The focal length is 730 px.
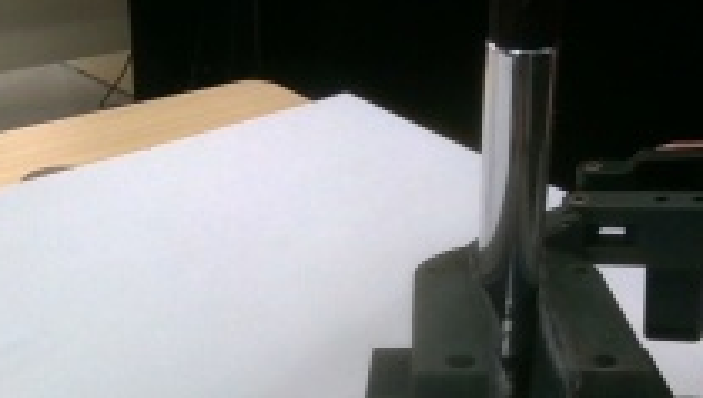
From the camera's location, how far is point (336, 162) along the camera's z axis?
516 mm

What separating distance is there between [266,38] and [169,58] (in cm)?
19.1

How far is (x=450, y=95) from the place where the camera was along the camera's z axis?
120.7 cm

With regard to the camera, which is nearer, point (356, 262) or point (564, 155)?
point (356, 262)

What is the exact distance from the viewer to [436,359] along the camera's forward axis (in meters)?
0.075

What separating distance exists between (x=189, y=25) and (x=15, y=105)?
76.9 centimetres

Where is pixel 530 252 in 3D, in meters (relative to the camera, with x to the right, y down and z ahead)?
(0.022, 0.006, 0.086)

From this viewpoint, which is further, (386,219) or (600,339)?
(386,219)

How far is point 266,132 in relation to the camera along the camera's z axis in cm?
54.3

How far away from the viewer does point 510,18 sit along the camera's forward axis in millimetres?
77

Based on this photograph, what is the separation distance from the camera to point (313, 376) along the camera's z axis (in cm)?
32.1

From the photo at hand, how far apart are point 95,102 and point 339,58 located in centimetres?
94.8

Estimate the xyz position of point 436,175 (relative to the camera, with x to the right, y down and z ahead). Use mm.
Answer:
(62, -16, 519)

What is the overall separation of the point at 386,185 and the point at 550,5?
417 mm

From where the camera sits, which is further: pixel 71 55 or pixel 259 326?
pixel 71 55

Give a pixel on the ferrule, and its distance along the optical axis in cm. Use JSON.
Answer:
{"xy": [517, 165], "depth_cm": 8.2}

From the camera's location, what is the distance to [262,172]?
48.6 centimetres

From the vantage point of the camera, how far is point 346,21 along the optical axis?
1334 millimetres
